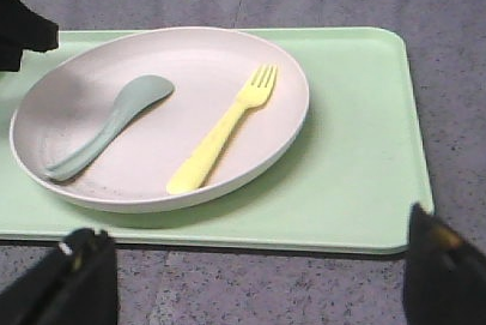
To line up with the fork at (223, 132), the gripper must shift left.
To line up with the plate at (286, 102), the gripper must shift right.
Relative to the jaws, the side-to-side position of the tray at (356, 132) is 7.9 centimeters to the right.
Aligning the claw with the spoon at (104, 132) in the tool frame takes 11.4 centimeters to the left and 11.0 centimeters down.
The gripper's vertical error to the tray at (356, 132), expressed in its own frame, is 10.5 centimeters down.
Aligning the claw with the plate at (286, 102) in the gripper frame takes 2.8 centimeters to the right and 9.1 centimeters down.
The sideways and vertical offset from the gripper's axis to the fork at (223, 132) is 2.1 centimeters to the left and 10.5 centimeters down.
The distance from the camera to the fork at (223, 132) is 44.5 centimeters.
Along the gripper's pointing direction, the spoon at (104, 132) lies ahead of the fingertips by 32.3 centimeters.
